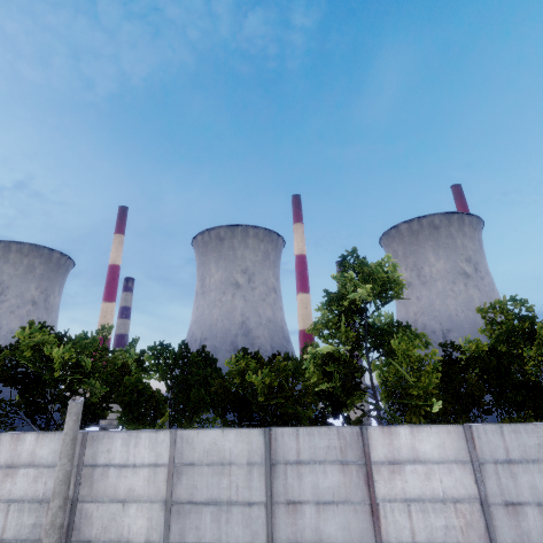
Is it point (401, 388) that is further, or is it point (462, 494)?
point (401, 388)

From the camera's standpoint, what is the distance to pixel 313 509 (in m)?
11.0

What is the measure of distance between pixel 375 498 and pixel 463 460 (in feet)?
8.83

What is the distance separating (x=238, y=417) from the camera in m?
14.5

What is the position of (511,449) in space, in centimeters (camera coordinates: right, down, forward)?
(668, 495, 1103)

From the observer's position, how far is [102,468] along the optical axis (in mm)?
11610

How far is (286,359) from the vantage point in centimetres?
1619

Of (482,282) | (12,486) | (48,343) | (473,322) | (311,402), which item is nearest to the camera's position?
(12,486)

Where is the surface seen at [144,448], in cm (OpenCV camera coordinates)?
(-393, 542, 1171)

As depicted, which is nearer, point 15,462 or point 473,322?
point 15,462

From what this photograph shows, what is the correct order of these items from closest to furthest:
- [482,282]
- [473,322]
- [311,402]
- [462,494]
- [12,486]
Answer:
1. [462,494]
2. [12,486]
3. [311,402]
4. [473,322]
5. [482,282]

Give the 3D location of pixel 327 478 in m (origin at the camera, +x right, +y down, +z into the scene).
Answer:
(1.59, 5.92, 11.23)

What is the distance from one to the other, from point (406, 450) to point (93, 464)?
9381 mm

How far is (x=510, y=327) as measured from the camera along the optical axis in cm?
1756

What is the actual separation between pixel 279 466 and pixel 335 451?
1712 mm

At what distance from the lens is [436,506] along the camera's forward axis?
35.4 feet

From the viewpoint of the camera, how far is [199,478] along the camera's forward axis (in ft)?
37.2

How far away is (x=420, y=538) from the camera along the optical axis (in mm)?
10563

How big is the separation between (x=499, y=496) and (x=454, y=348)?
6501 mm

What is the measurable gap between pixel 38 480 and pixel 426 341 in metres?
14.0

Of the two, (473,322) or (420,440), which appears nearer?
(420,440)

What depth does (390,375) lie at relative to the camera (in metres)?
13.6

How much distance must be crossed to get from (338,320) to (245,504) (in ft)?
21.7
